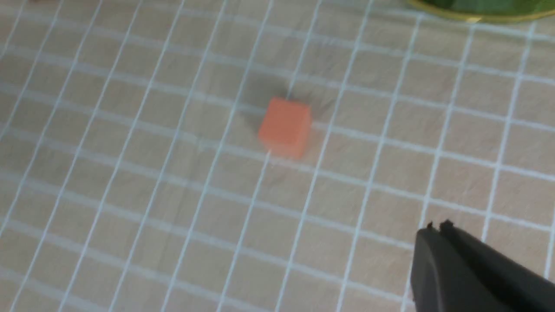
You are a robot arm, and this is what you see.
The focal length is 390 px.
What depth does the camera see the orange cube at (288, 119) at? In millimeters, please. That's 328 millimeters.
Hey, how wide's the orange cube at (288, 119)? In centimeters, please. Roughly 4.1 centimeters.
